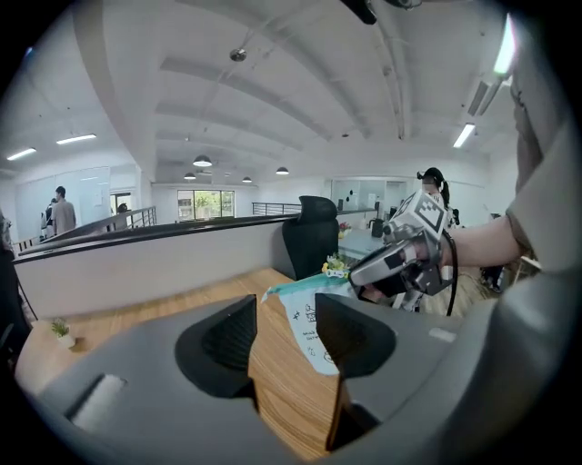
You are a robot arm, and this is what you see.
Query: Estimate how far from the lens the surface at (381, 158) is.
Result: 3.92 metres
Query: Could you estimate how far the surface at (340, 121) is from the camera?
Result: 3.50 metres
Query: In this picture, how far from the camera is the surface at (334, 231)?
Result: 1.01 metres
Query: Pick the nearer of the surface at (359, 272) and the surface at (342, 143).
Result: the surface at (359, 272)
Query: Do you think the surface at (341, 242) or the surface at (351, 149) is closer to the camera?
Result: the surface at (341, 242)
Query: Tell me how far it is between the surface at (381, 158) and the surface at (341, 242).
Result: 4.66 metres
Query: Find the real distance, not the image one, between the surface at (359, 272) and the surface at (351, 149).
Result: 5.82 metres
